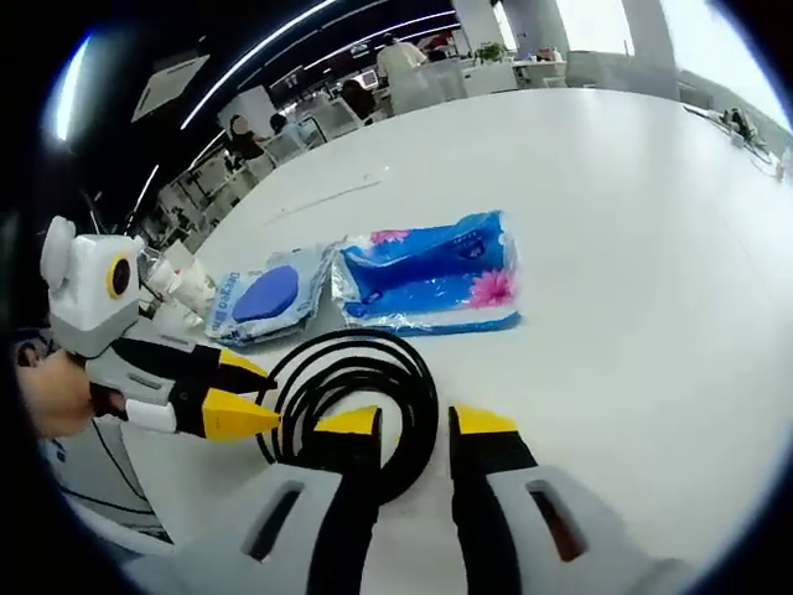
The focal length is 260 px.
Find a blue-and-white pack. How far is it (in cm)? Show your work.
Pixel: (434, 279)
Edge pixels: (334, 293), (515, 267)
Size in the image = sqrt((515 - 334)^2 + (293 - 267)^2) = 183 px
True size: about 13.7 cm
Depth = focal length * true size / size in the image = 260 * 13.7 / 183 = 19.5 cm
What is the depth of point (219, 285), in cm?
28.9
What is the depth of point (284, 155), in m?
2.493
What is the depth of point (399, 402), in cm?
14.4
